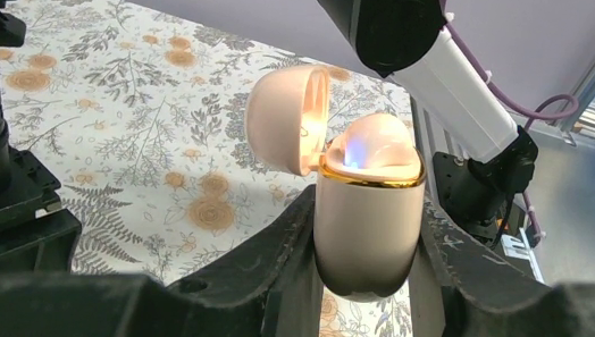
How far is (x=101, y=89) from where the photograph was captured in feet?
1.965

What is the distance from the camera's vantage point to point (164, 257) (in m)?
0.454

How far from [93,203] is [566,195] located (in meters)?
0.619

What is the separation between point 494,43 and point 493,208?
0.356 m

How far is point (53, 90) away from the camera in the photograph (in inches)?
22.78

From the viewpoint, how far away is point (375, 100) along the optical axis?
74.3cm

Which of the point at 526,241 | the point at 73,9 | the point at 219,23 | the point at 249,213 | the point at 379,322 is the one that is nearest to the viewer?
the point at 379,322

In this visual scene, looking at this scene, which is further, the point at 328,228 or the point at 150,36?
the point at 150,36

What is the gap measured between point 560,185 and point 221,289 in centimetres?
74.7

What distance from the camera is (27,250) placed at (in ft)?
1.088

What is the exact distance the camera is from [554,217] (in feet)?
2.090

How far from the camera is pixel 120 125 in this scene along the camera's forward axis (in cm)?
56.2

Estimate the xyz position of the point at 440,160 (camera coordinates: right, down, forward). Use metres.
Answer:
(0.195, -0.011, 0.648)

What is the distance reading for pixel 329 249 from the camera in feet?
0.321

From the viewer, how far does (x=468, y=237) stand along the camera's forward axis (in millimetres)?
98

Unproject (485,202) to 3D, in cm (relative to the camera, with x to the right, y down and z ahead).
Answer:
(21.8, 4.0, 54.5)

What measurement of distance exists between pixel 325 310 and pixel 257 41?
0.503m

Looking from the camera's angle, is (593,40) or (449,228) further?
(593,40)

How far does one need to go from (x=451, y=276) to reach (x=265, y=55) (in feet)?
2.327

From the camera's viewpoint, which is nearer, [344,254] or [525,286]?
[525,286]

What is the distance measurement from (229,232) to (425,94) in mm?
232

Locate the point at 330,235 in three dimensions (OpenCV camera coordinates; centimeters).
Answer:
(0.7, 1.3, 9.6)

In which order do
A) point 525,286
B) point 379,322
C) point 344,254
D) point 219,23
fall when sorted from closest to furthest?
1. point 525,286
2. point 344,254
3. point 379,322
4. point 219,23
